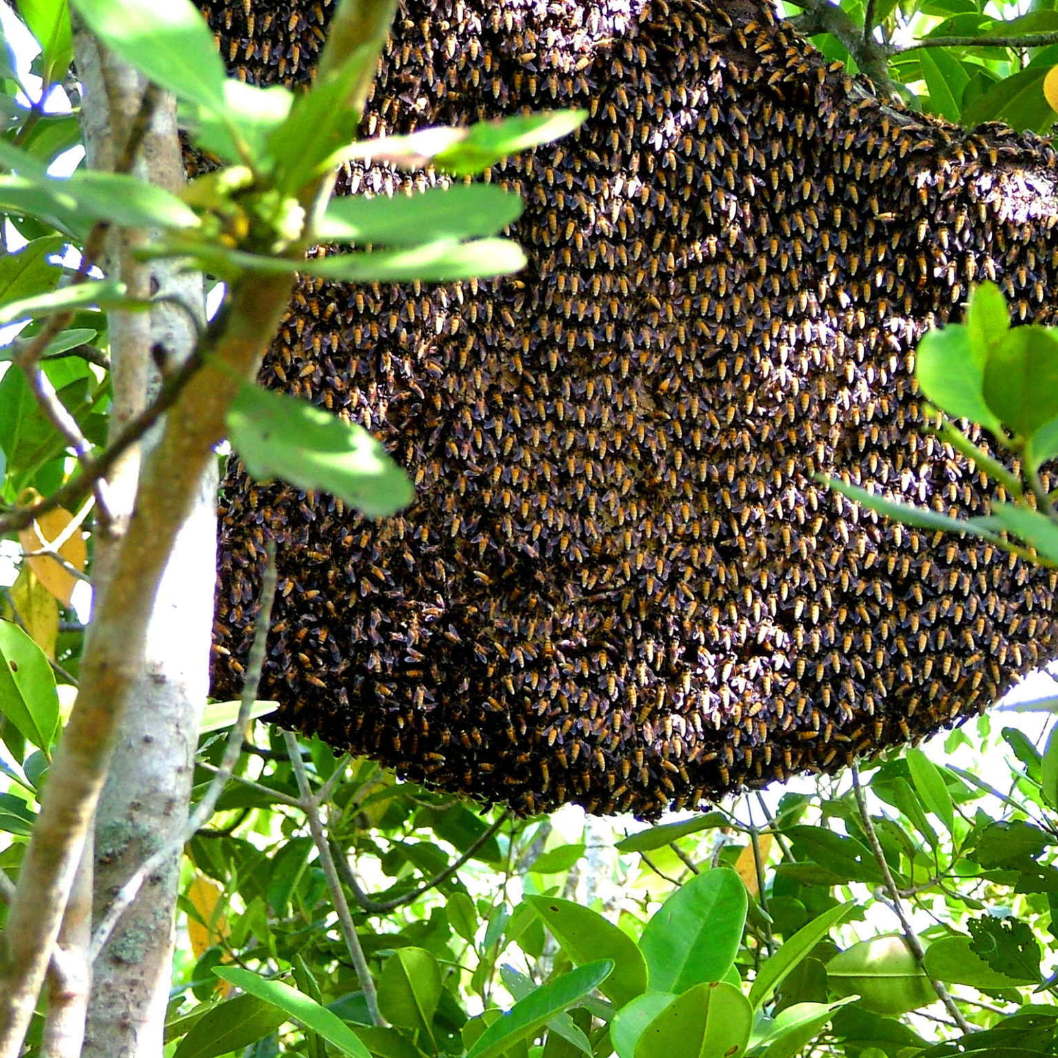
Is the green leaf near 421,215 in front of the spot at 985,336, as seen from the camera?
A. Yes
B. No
A.

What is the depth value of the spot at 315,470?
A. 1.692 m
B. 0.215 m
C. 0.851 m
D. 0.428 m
C.

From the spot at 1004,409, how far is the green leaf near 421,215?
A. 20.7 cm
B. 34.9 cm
B.

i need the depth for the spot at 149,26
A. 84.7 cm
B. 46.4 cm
A.

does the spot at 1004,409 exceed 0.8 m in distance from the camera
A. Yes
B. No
A.

